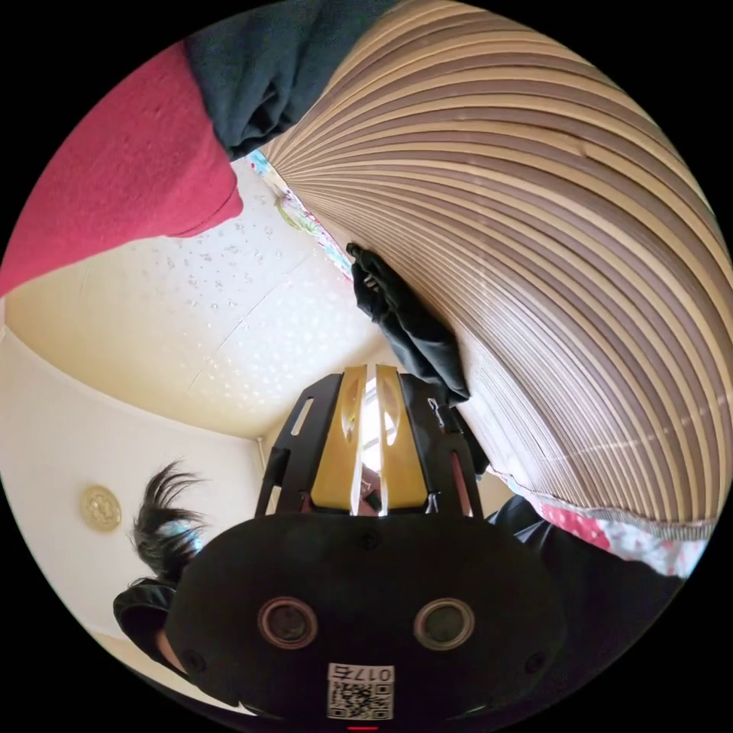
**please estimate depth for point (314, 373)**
Its depth is about 2457mm.

